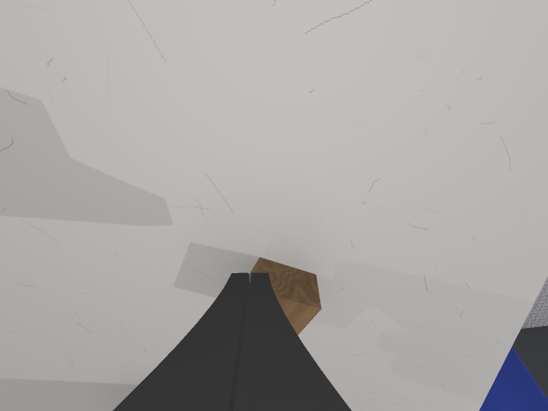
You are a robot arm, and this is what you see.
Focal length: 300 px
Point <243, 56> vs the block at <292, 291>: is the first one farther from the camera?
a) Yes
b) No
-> b
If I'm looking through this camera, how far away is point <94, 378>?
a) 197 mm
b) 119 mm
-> a
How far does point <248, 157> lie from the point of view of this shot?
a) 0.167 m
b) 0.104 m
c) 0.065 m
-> b
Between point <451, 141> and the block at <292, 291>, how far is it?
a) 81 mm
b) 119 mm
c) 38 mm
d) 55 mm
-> a
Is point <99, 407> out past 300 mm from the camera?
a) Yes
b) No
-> b
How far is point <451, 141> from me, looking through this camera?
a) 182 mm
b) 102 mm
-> b
